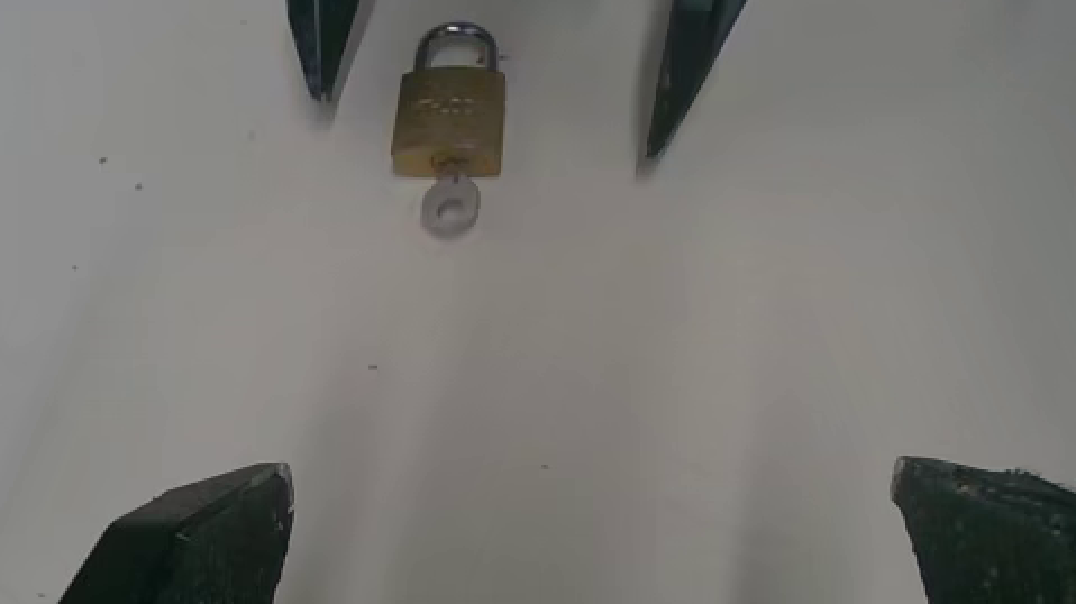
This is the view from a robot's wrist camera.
Not the length, the width: how wide is the padlock (cm)? Answer in JSON.

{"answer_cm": 2.2}

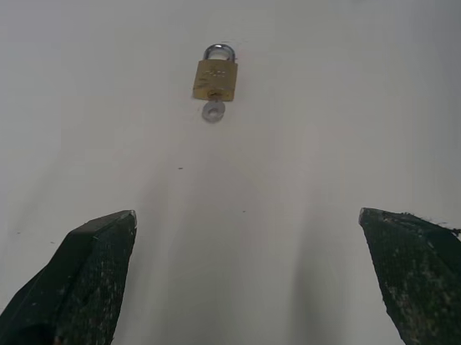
Not the length, the width: how wide is the brass padlock (cm)? Answer in JSON.

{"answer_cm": 2.2}

